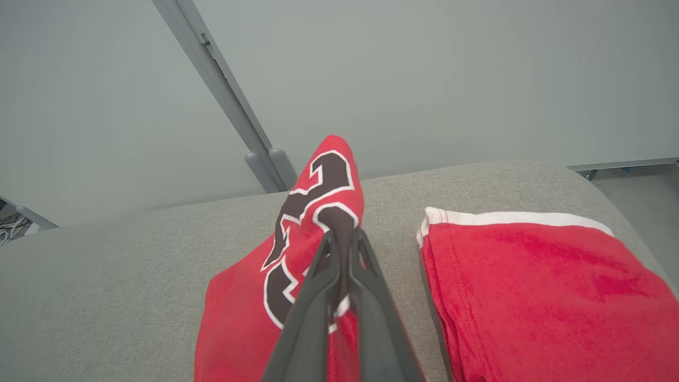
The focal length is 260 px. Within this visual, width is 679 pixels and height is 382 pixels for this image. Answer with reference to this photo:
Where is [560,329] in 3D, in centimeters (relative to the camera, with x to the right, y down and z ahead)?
(13.0, 7.0, 14.9)

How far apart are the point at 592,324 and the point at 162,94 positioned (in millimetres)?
754

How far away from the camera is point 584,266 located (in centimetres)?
17.6

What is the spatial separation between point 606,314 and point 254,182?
0.742 m

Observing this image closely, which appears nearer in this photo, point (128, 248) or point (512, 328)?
point (512, 328)

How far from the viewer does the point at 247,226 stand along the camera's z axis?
330mm

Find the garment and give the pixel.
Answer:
(313, 213)

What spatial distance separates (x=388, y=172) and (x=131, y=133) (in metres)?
0.659

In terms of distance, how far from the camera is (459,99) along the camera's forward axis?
517mm

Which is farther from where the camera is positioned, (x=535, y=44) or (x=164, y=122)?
(x=164, y=122)

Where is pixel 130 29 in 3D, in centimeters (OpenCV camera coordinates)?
(-38.9, -33.7, 47.0)

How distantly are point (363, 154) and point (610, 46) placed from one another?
476 mm

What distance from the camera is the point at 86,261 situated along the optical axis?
1.179ft

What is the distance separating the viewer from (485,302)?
167 mm

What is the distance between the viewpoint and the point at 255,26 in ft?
1.494

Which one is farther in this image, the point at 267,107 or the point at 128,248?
the point at 267,107

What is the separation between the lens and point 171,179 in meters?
0.768

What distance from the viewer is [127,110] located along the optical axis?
1.962 ft
